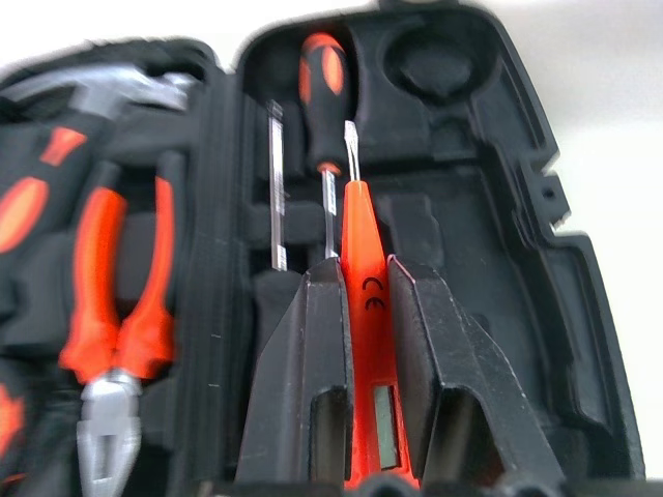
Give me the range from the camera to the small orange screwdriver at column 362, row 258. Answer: 9.5 cm.
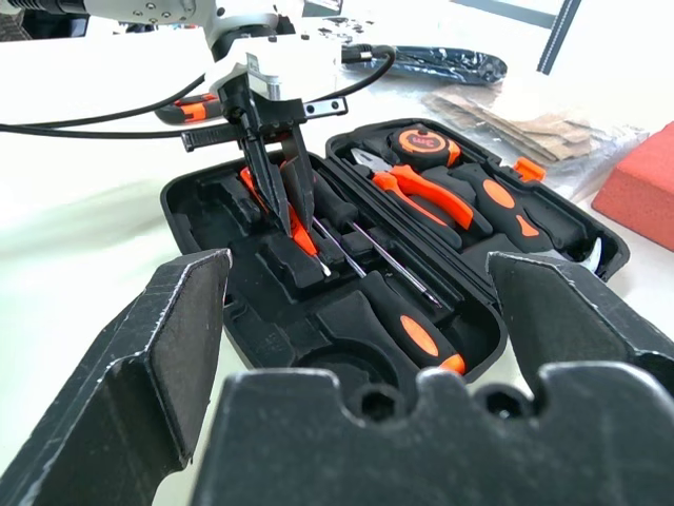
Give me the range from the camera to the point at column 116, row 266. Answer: 29.1 cm.
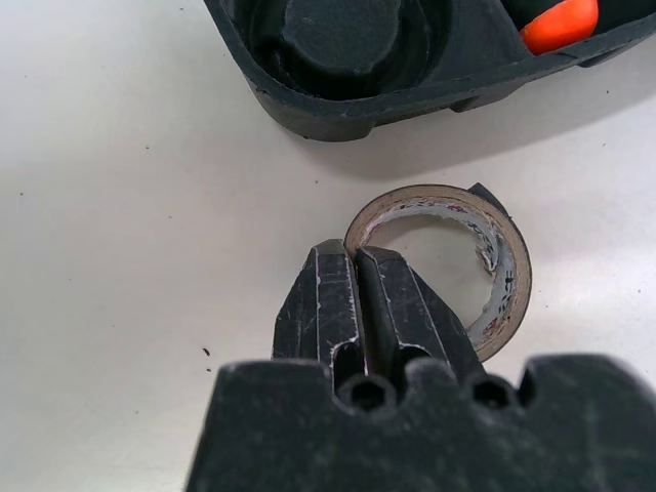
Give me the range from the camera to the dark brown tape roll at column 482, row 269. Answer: 11.6 cm.
